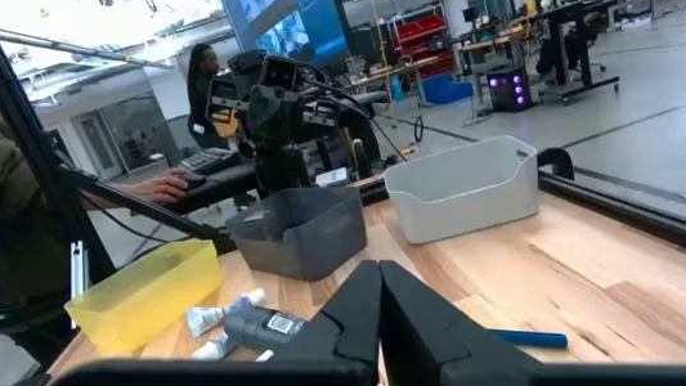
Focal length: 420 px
Question: If I'm looking through this camera, how far away is point (640, 175)? In feet, please. Leave out the unit.
Answer: 8.2

Question: How distant is point (640, 175) from point (164, 82)? In feet, please. Leave out the unit.
Answer: 14.5

Question: In this picture, how far from the camera is point (578, 3)? In feet, please. Leave out the unit.
Answer: 13.6

Question: Depth to point (164, 82), please. In feet, please. Leave out the unit.
Answer: 15.1

